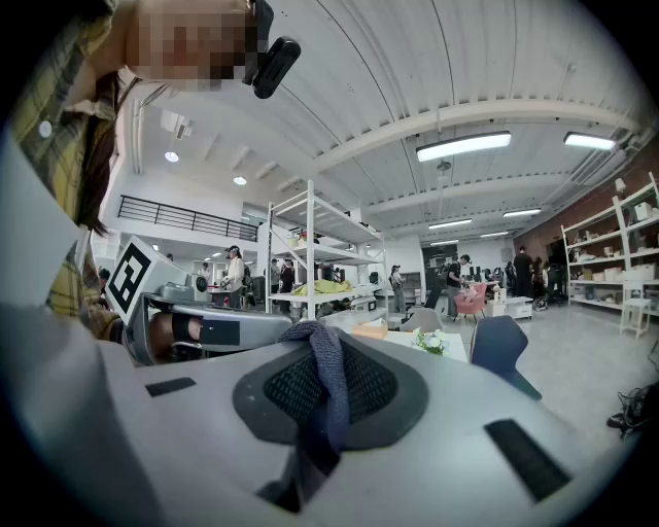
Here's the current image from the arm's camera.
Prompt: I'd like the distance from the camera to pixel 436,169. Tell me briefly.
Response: Maybe 2.23 metres.

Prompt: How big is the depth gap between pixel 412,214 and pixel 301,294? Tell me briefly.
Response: About 2.90 metres.

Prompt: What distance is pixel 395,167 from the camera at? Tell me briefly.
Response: Maybe 2.32 metres.

